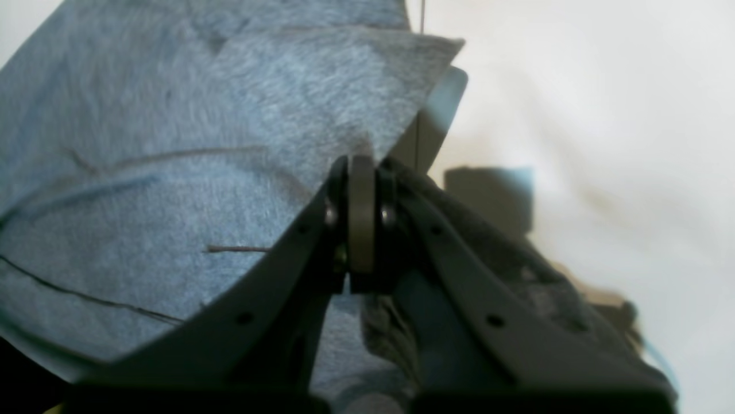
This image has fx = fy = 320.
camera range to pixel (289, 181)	17.4cm.
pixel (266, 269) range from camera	7.0cm.
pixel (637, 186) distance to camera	13.5cm.
